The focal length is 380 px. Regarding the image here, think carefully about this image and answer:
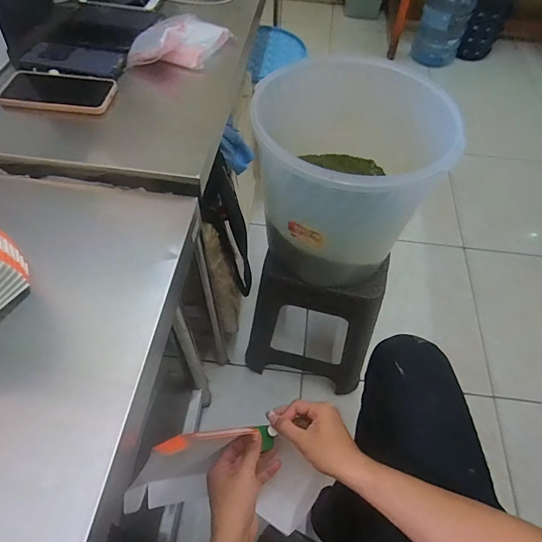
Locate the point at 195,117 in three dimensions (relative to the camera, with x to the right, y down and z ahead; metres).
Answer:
(-0.145, -0.293, 0.737)

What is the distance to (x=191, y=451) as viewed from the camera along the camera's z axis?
18.09 inches

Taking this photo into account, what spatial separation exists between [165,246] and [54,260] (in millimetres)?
138

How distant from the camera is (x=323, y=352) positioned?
49.06 inches

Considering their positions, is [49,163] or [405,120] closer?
[49,163]

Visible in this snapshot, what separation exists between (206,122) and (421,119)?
0.401m

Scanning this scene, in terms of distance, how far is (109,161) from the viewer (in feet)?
2.406

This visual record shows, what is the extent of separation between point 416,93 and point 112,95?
1.672 feet

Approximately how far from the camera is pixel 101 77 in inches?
25.82

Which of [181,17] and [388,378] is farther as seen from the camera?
[181,17]

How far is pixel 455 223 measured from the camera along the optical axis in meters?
1.561

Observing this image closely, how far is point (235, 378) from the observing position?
119.0 centimetres

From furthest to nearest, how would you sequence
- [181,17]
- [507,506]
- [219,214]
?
[507,506]
[219,214]
[181,17]

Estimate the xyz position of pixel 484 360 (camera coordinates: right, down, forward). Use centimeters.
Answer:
(72.3, 30.2, 127.1)

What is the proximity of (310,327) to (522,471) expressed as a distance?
2.407 ft

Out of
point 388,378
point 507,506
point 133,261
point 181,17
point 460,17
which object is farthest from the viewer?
point 460,17

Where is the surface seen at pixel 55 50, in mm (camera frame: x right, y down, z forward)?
(-371, -379, 671)

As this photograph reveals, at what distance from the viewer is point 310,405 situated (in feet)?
1.730

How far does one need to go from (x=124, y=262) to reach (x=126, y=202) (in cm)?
9.2

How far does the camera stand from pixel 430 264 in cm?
150.4

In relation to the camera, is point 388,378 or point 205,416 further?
point 205,416

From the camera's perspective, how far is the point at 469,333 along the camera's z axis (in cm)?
132.7

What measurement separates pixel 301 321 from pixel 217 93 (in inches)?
30.76
